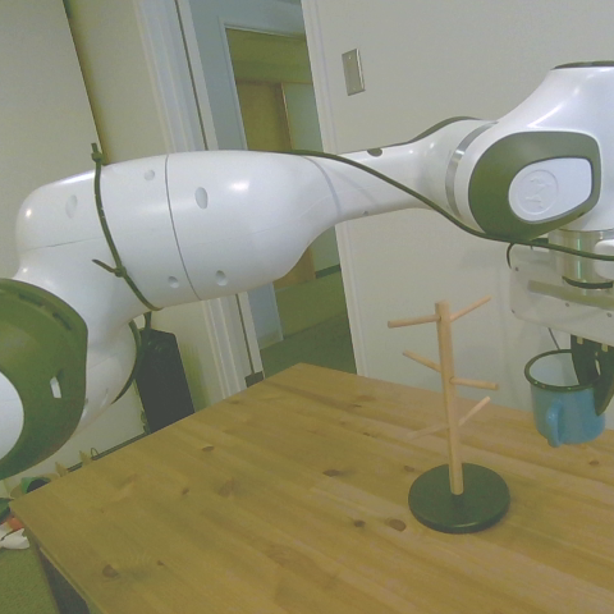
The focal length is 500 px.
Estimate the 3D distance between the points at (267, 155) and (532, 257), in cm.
29.4
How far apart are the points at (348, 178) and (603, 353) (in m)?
0.307
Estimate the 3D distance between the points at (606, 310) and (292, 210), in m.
0.308
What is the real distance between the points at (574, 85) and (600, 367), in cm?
27.8
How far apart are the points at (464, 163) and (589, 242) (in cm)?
13.3
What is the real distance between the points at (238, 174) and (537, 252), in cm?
32.6
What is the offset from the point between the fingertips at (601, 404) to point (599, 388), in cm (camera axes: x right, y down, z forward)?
-1.2, -2.1, -2.0
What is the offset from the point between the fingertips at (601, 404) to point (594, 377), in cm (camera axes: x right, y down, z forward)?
-1.7, -3.2, -2.0
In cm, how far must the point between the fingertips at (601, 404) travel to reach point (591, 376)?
4.2
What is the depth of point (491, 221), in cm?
39.4
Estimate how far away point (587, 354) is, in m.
0.523
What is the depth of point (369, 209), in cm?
47.9
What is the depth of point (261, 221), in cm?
34.3
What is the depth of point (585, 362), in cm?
53.0
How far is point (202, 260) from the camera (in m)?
0.336
